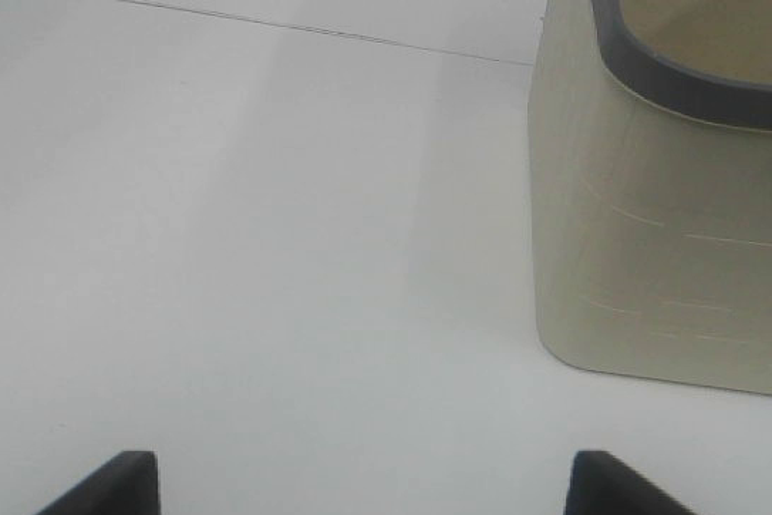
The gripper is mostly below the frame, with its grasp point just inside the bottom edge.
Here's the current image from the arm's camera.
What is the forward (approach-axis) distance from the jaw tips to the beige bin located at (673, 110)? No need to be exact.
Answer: 8 inches.
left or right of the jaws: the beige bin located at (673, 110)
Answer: Right.
